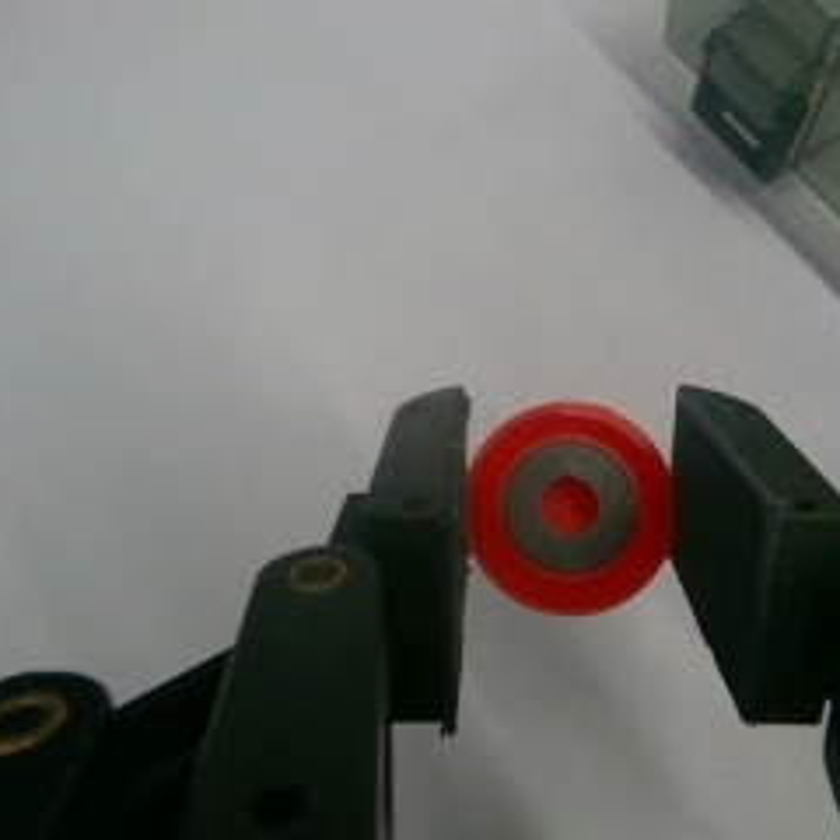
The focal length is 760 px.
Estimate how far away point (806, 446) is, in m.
0.157
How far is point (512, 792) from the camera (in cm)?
14.0
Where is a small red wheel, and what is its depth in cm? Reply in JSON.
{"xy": [568, 477], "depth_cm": 9.2}
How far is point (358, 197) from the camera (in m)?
0.185
